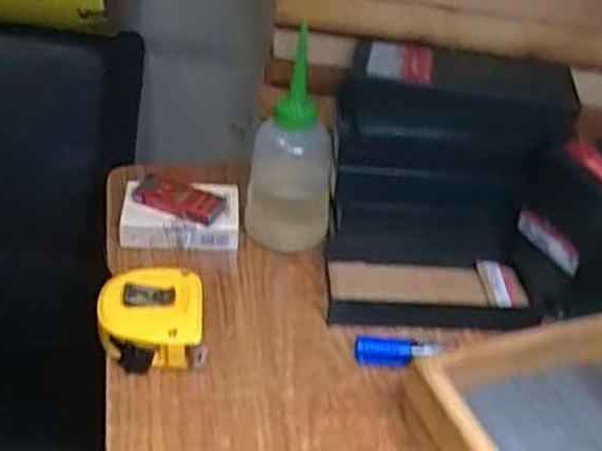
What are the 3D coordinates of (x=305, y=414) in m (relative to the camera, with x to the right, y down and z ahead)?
(0.003, 0.115, 0.452)

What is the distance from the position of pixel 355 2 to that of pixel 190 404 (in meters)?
0.303

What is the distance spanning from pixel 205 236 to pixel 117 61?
28.9 cm

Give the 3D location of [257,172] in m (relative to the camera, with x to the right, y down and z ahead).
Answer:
(-0.033, -0.040, 0.565)

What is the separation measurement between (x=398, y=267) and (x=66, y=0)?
0.425 meters

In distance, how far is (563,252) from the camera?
0.484 meters

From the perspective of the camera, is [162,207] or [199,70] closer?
[162,207]

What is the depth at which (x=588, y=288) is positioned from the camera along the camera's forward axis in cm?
54.3

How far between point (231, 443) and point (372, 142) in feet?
0.704

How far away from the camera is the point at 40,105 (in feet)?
2.690

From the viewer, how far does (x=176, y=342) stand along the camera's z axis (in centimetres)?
45.7

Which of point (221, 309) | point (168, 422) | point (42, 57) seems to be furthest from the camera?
point (42, 57)

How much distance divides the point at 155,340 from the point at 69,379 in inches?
25.06

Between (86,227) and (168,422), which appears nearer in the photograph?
(168,422)

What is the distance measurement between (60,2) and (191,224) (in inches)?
12.37

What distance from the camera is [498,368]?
42.7 centimetres

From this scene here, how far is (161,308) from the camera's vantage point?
1.551ft

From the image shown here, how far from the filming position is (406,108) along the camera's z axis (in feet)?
1.614

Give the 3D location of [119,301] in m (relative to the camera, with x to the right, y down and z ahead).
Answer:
(-0.117, 0.049, 0.476)

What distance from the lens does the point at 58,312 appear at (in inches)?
36.64

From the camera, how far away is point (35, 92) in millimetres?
803

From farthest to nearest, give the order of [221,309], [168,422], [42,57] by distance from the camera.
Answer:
[42,57]
[221,309]
[168,422]

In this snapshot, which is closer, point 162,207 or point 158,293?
point 158,293
